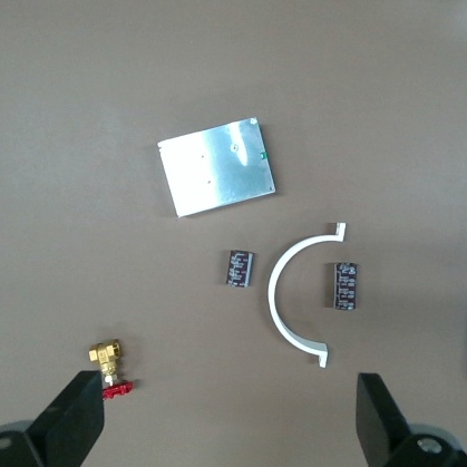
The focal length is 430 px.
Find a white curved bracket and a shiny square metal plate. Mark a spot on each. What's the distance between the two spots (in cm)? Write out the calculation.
White curved bracket: at (309, 346), depth ≈ 59.0 cm
Shiny square metal plate: at (216, 167), depth ≈ 55.2 cm
Offset across the image ≈ 26.8 cm
Depth offset = 59.0 - 55.2 = 3.8 cm
Distance = √(offset across the image² + depth offset²) = √(26.8² + 3.8²) = 27.1 cm
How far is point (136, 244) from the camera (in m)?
0.597
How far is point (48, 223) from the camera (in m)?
0.591
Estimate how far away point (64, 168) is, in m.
0.586
